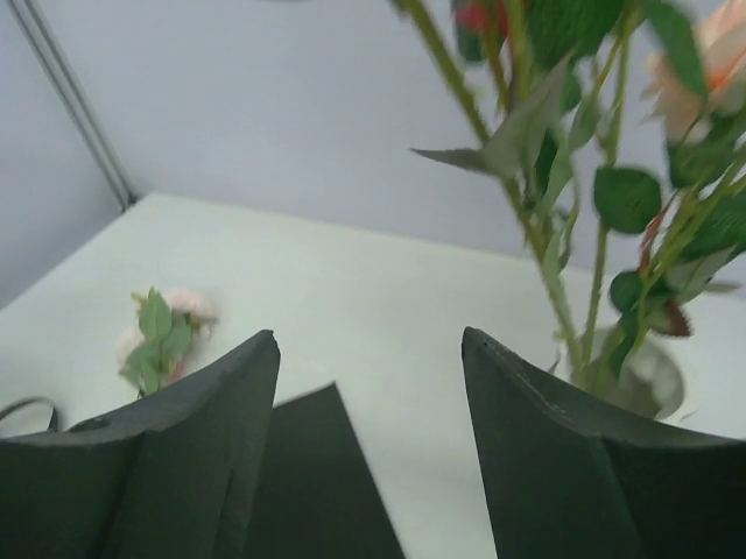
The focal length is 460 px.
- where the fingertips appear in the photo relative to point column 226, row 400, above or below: above
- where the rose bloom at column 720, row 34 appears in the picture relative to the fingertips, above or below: above
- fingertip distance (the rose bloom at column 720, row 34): 7 inches
